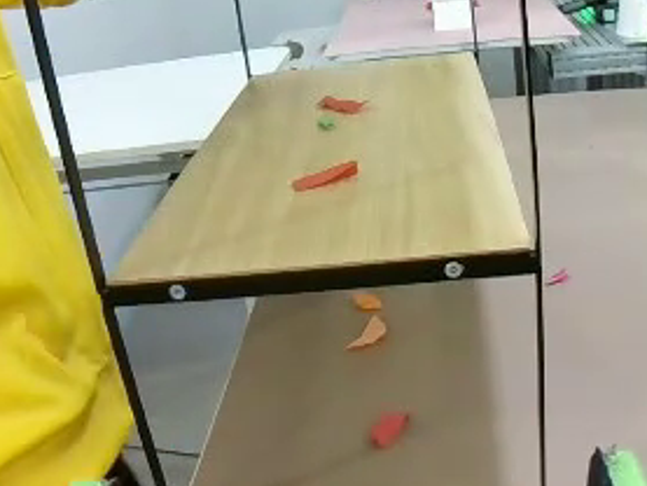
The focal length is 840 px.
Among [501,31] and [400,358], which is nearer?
[400,358]

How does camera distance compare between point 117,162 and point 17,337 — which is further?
point 117,162

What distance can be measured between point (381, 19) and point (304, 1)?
1406 millimetres

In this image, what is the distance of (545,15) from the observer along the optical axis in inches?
79.02

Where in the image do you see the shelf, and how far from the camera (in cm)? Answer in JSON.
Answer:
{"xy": [346, 176], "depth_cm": 47.3}

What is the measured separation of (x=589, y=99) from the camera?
107.9 cm

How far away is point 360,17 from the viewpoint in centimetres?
220.4

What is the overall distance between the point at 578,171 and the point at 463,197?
0.47 metres

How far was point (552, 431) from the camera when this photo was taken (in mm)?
487

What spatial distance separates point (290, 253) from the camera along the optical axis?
15.59 inches

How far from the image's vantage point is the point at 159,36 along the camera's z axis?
330.1cm

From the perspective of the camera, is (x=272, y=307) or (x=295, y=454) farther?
(x=272, y=307)

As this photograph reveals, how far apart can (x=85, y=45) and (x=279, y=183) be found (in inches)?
89.11

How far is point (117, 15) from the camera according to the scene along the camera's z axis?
2869 mm

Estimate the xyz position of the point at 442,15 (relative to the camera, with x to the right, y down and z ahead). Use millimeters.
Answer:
(303, -578, 2071)

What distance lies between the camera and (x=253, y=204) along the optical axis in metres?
0.46

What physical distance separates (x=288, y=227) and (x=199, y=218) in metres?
0.06

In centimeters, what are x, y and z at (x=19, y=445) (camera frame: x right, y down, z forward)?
(-20.4, 13.5, 53.0)
